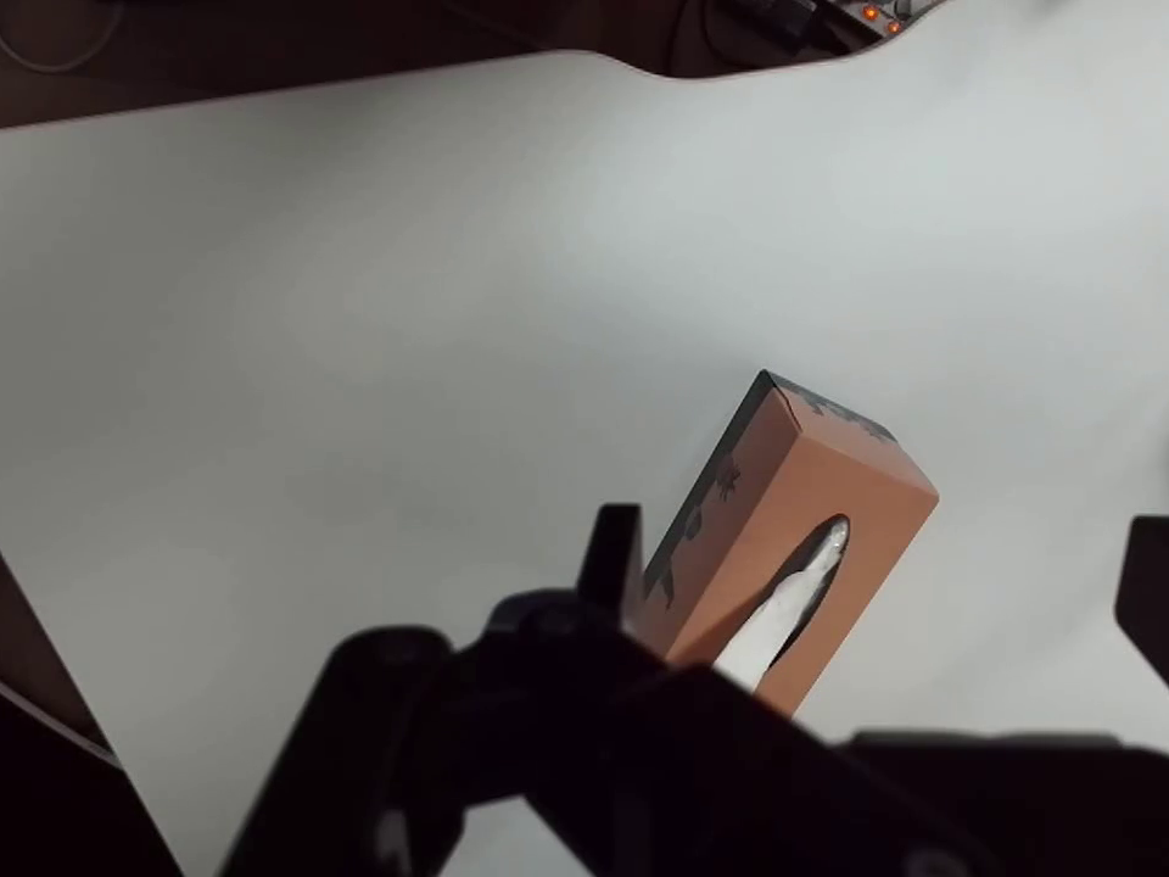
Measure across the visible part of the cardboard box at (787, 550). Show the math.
Actual size ≈ 15.7 cm
Edge pixels: (691, 493), (870, 599)
Apparent size = √((870 − 691)² + (599 − 493)²) = 208 px
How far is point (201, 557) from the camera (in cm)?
66.6
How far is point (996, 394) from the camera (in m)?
0.724
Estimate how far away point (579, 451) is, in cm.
68.1
